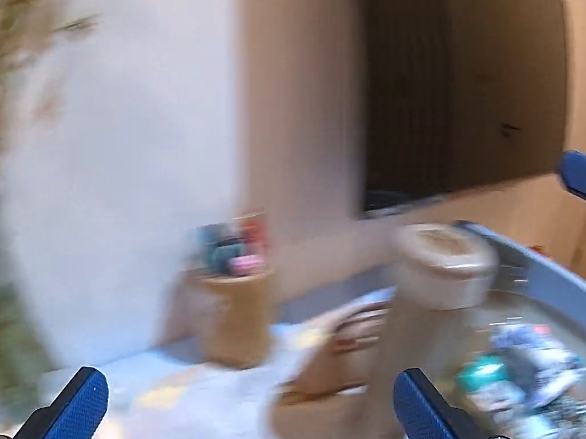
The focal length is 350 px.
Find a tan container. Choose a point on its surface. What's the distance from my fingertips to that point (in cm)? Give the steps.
Where the fingertips would meet: at (248, 359), depth ≈ 13.1 cm
Tan container: at (236, 338), depth ≈ 36.7 cm
Forward = object depth - fingertip depth = 36.7 - 13.1 = 23.6 cm
Right of the fingertips ≈ -1.3 cm
Down from the fingertips ≈ 3.9 cm
Straight-line distance = sqrt(forward^2 + right^2 + down^2) = sqrt(23.6^2 + (-1.3)^2 + 3.9^2) = 24.0 cm
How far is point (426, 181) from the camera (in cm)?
38.2
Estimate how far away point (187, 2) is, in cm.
26.4
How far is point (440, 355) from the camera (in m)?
0.22
